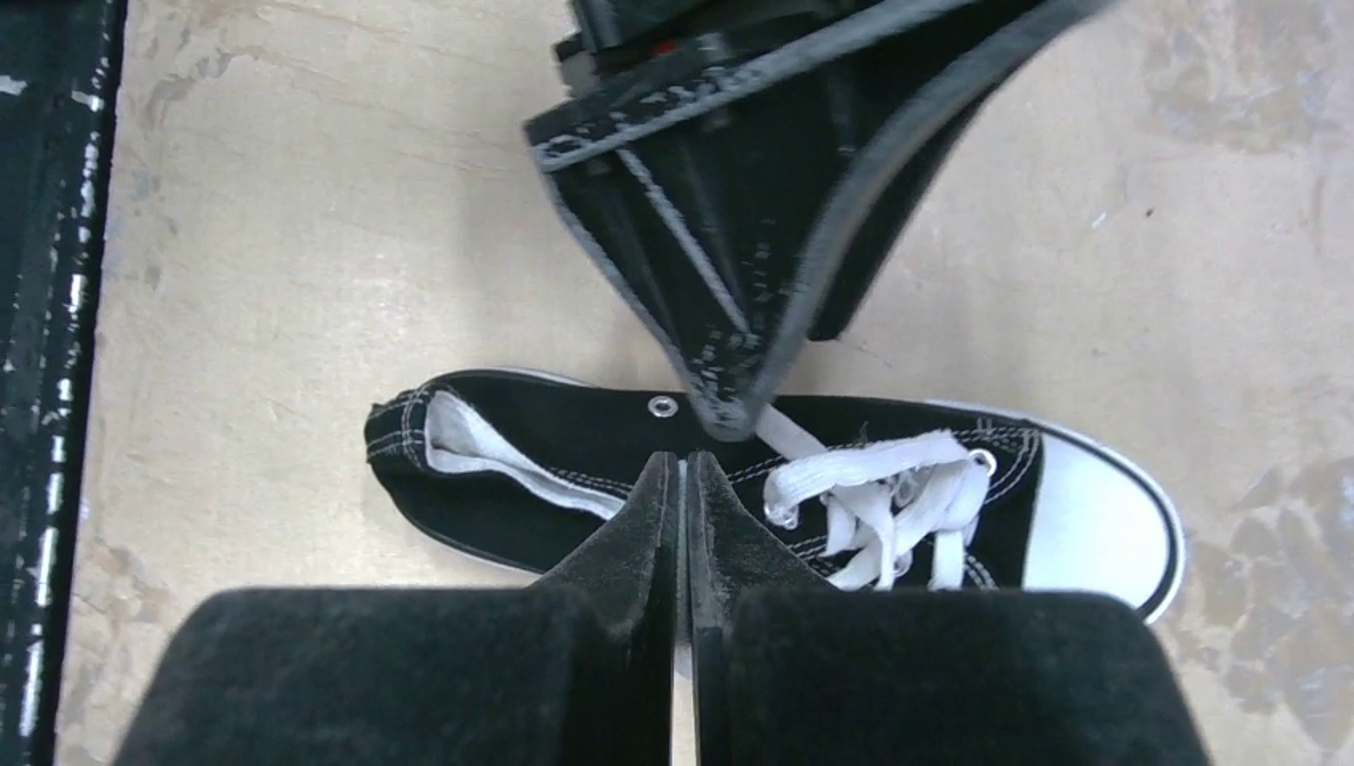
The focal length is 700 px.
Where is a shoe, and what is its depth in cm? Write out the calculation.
Position in the image: (957, 490)
Edge pixels: (370, 458), (1178, 521)
Apparent span = √((1178 - 370)² + (521 - 458)²) = 810 px
Real span ≈ 24.5 cm
Distance from the camera = focal length · real span / apparent span = 700 · 24.5 / 810 = 21.2 cm
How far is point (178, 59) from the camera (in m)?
0.265
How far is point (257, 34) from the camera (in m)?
0.268
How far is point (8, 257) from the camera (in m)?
0.247
